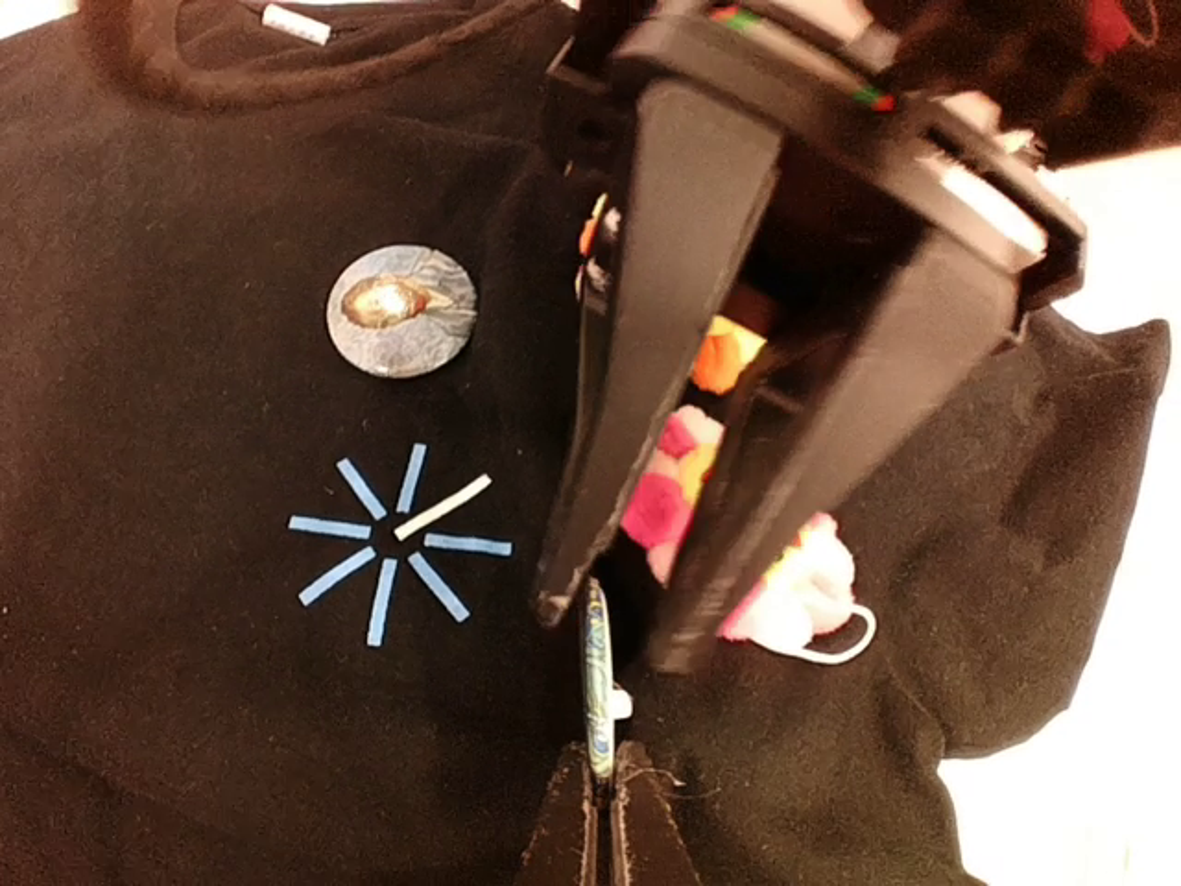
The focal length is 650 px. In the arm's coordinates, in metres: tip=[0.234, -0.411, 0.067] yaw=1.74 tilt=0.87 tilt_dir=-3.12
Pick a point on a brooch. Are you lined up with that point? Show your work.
Brooch: pixel (596, 674)
Going straight down, the gripper lands at: (560, 747)
Gap right in the image: about 0.000 m
Gap up in the image: about 0.015 m
Image right, in the arm's axes = (cos(yaw), sin(yaw)) = (cos(1.74), sin(1.74)) = (-0.168, 0.986)
Image up, in the arm's axes = (-sin(yaw), cos(yaw)) = (-0.986, -0.168)
Move = gap right * image right + gap up * image up = 0.000 * (-0.168, 0.986) + 0.015 * (-0.986, -0.168) = (-0.015, -0.003) m
Target = tip + move = (0.234, -0.411) + (-0.015, -0.003) = (0.219, -0.414) m
Distance to move = sqrt((-0.015)^2 + (-0.003)^2) = 0.015 m
Lined up (within 0.02 m)? 0.015 < 0.02, so yes
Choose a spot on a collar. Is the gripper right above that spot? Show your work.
Collar: pixel (277, 74)
Going straight down, the gripper lands at: (560, 747)
Gap right in the image: about -0.111 m
Gap up in the image: about 0.219 m
Image right, in the arm's axes = (cos(yaw), sin(yaw)) = (cos(1.74), sin(1.74)) = (-0.168, 0.986)
Image up, in the arm's axes = (-sin(yaw), cos(yaw)) = (-0.986, -0.168)
Move = gap right * image right + gap up * image up = -0.111 * (-0.168, 0.986) + 0.219 * (-0.986, -0.168) = (-0.197, -0.146) m
Target = tip + move = (0.234, -0.411) + (-0.197, -0.146) = (0.037, -0.557) m
Distance to move = sqrt((-0.197)^2 + (-0.146)^2) = 0.245 m
Lined up (within 0.02 m)? 0.245 >= 0.02, so no
